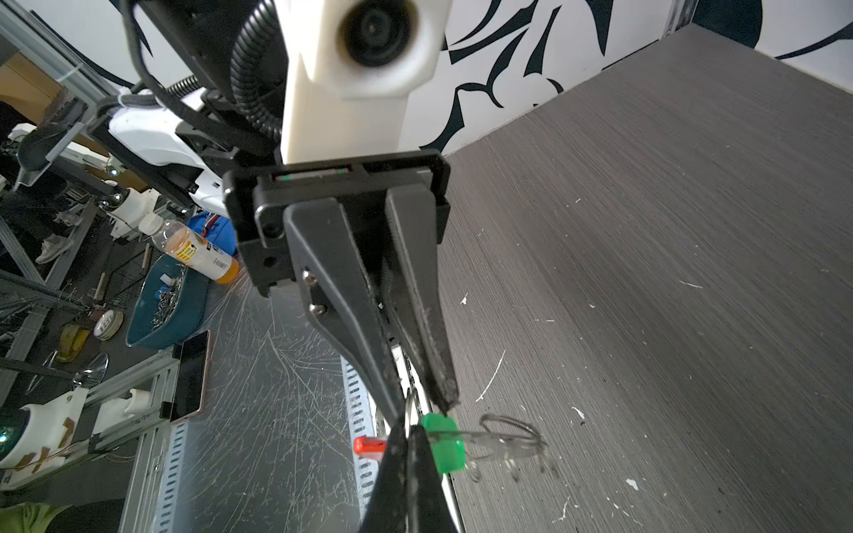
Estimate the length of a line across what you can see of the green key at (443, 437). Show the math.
Physical size ≈ 2.1 cm
Edge pixels: (435, 413), (456, 471)
Size in pixels = √((456 - 435)² + (471 - 413)²) = 62 px
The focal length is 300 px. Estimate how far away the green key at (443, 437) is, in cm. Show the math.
Distance from the camera = focal length × physical size / size in pixels = 300 × 2.1 / 62 = 10.2 cm
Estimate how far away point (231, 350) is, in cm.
61.1
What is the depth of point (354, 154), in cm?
12.9
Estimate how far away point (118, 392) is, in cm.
66.3
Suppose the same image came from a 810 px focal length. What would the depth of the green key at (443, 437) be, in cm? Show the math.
Distance from the camera = focal length × physical size / size in pixels = 810 × 2.1 / 62 = 27.4 cm
